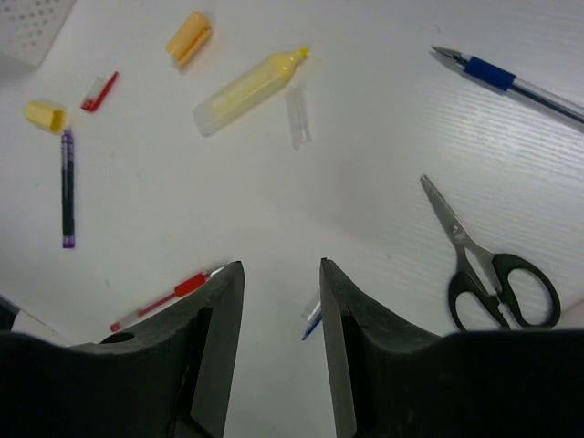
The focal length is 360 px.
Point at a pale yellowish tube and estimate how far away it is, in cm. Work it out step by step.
Pixel: (266, 78)
Opposite edges: (198, 125), (308, 49)
Span in pixels = sqrt((308 - 198)^2 + (125 - 49)^2) = 134 px
True span: about 10.6 cm
Depth = focal length * true span / span in pixels = 360 * 10.6 / 134 = 28.5 cm
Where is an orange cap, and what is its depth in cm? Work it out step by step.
Pixel: (193, 32)
Opposite edges: (172, 57), (207, 17)
Span in pixels = sqrt((207 - 172)^2 + (57 - 17)^2) = 53 px
True span: about 4.2 cm
Depth = focal length * true span / span in pixels = 360 * 4.2 / 53 = 28.5 cm
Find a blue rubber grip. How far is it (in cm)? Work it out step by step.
Pixel: (479, 68)
Opposite edges: (467, 63), (511, 84)
Span in pixels = sqrt((511 - 467)^2 + (84 - 63)^2) = 49 px
True span: about 2.9 cm
Depth = focal length * true span / span in pixels = 360 * 2.9 / 49 = 21.3 cm
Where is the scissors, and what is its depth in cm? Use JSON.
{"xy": [497, 265], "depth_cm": 22.2}
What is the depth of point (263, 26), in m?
0.28
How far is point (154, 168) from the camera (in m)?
0.31
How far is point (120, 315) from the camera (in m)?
0.33
